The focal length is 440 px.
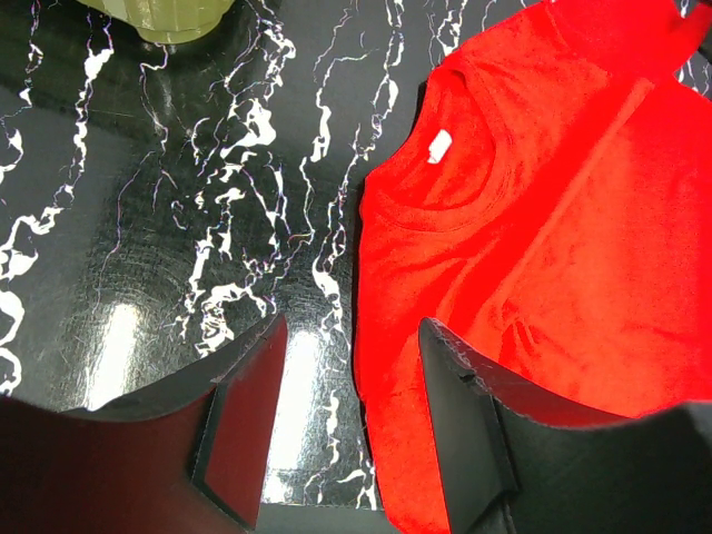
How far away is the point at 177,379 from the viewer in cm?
8.8

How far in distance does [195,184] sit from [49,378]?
16.9 cm

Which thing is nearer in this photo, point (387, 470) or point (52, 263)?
point (52, 263)

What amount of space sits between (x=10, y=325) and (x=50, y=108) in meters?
0.155

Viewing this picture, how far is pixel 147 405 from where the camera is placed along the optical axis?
71 mm

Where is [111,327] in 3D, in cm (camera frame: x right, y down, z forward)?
(-17.5, 4.0, 30.6)

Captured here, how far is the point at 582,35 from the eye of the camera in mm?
479

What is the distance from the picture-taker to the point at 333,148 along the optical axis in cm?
37.6

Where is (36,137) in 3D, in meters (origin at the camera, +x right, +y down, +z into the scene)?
(-0.227, -0.094, 0.302)

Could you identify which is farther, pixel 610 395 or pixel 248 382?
pixel 610 395

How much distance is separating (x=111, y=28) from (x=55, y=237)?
6.51 inches

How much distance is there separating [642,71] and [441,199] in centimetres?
31.9

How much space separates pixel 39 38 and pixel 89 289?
0.185 m

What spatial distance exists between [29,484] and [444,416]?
91 millimetres

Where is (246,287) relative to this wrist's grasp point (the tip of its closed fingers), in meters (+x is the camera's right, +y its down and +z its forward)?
(-0.085, -0.006, 0.191)

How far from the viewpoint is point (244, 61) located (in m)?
0.358

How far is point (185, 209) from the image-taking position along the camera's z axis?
1.084 ft

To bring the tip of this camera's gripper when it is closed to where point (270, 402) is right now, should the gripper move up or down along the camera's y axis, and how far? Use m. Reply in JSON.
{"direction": "down", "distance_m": 0.019}

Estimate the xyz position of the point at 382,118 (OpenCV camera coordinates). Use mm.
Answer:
(22, -139, 395)

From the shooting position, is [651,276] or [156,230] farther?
[651,276]

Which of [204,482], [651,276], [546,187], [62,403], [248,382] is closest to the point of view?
[204,482]

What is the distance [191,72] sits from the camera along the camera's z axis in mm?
343

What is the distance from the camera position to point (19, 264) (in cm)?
29.2

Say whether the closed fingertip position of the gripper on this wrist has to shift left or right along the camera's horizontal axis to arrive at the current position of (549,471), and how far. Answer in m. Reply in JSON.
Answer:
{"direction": "right", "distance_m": 0.026}

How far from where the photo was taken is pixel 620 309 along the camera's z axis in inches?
18.24

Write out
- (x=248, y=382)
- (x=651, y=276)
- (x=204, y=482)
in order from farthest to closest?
1. (x=651, y=276)
2. (x=248, y=382)
3. (x=204, y=482)

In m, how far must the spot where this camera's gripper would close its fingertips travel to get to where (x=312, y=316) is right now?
0.209
